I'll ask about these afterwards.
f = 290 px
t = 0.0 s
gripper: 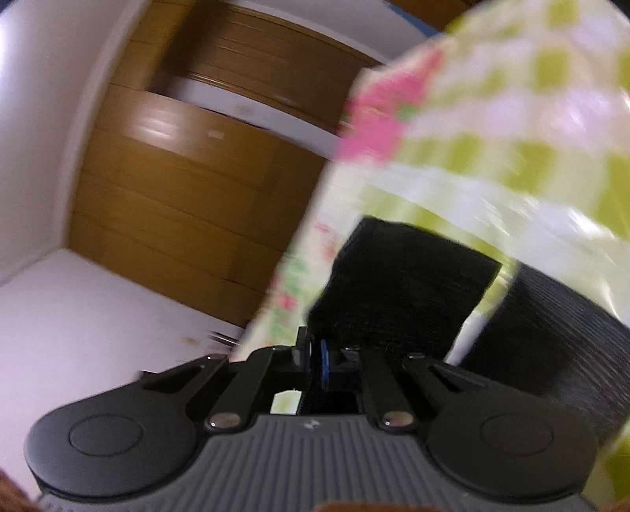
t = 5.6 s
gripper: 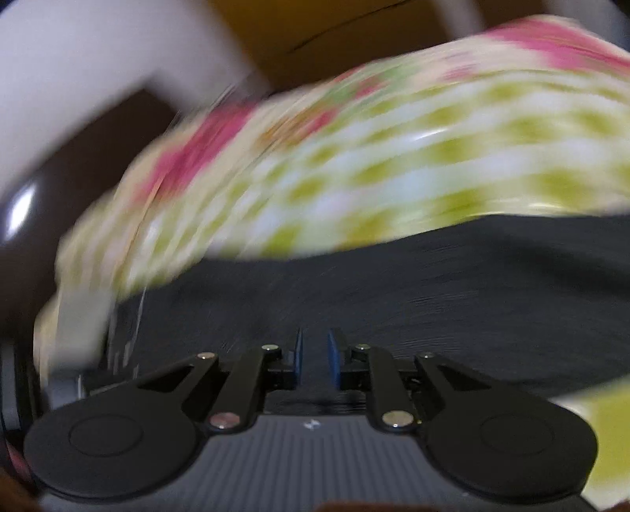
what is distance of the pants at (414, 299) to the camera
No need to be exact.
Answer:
Its depth is about 236 millimeters.
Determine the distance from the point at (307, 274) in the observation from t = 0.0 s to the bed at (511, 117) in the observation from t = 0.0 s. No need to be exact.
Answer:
614 millimeters
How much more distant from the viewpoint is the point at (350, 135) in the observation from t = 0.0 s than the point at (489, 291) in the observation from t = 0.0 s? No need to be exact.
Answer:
Around 792 millimeters deeper.
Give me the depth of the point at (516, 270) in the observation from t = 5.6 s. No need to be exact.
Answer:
Maybe 189 millimeters.
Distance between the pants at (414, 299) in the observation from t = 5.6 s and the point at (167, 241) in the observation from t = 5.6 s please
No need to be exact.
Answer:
Approximately 628 millimeters.
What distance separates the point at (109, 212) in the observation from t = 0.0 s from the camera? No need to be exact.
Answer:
The camera is 2147 millimeters from the point at (109, 212) in the observation from t = 0.0 s.
